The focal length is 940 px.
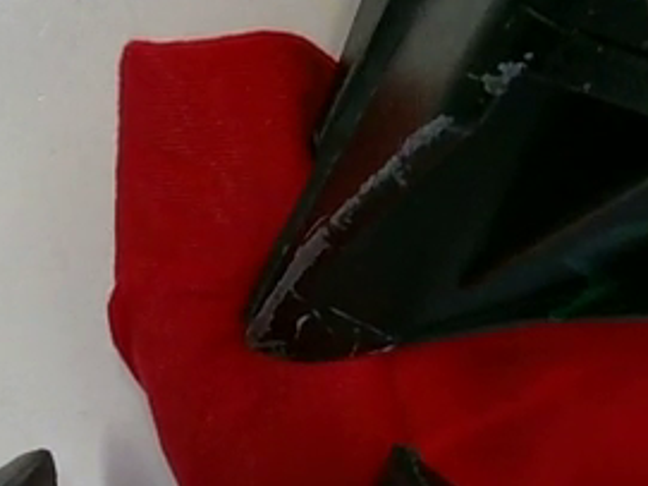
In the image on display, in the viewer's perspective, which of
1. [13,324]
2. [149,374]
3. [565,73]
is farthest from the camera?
[13,324]

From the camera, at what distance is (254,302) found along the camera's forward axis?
141 mm

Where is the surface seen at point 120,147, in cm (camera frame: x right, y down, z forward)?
(-3.0, -1.4, 13.9)

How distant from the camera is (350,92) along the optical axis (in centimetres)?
13.6

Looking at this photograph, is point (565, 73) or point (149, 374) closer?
point (565, 73)

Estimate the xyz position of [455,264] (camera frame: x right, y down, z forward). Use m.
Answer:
(0.016, 0.003, 0.122)

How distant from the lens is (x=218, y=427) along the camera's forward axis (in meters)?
0.144

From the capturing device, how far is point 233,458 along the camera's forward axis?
0.144 meters

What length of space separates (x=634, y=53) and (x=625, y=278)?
0.049 m

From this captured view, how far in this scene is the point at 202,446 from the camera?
144mm

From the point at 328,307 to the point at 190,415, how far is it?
0.097 ft

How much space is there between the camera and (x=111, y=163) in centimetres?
16.0

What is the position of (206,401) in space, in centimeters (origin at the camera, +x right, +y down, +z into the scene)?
(-1.8, 2.4, 14.3)

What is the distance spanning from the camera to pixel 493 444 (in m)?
0.168

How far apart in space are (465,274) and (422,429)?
0.167 feet

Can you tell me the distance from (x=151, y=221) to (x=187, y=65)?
0.075 feet

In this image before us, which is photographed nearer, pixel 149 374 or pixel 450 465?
pixel 149 374

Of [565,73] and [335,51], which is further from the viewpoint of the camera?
[335,51]

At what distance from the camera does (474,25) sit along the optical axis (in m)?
0.085

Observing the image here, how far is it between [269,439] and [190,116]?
0.168ft

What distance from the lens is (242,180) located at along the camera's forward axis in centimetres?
13.7

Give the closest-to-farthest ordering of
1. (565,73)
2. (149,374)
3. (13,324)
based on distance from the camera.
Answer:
1. (565,73)
2. (149,374)
3. (13,324)

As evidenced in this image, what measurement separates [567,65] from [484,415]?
0.097 m
